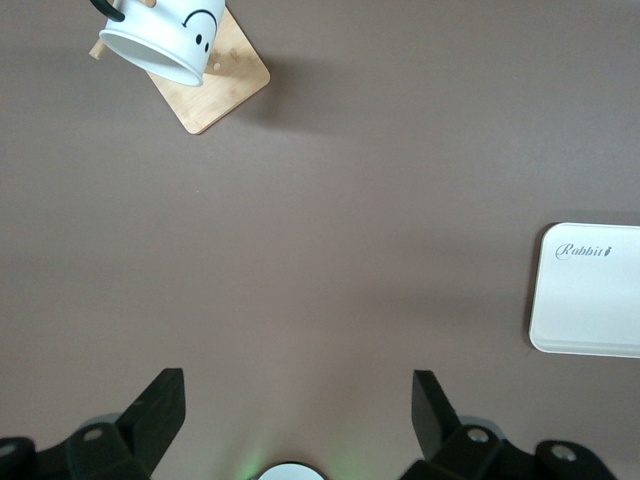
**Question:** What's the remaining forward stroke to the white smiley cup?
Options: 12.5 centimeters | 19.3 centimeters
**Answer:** 19.3 centimeters

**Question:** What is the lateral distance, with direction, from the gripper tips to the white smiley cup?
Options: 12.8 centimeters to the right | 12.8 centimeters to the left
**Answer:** 12.8 centimeters to the left

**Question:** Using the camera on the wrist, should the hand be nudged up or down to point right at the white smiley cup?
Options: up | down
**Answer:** up

